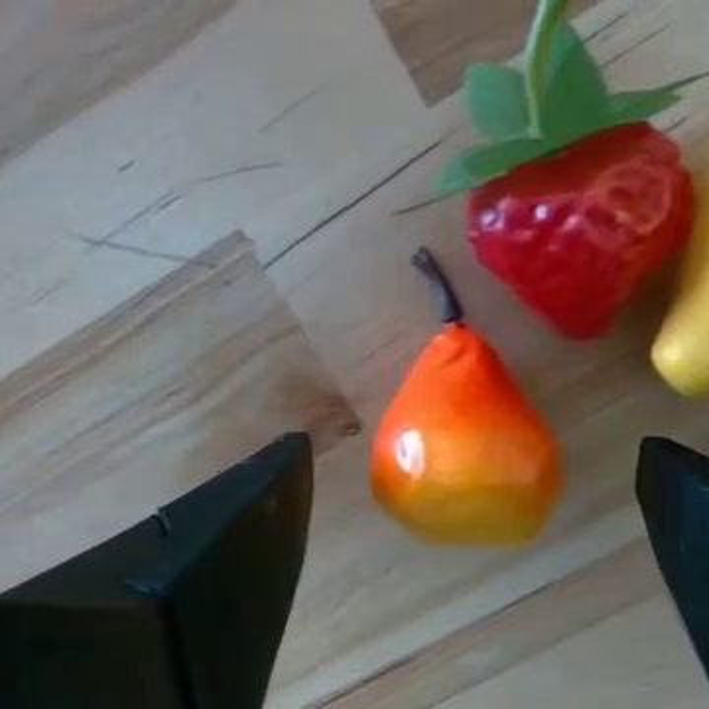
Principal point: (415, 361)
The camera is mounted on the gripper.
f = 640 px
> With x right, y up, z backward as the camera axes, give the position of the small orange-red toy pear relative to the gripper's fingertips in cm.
[-0.3, 0.3, 1.6]
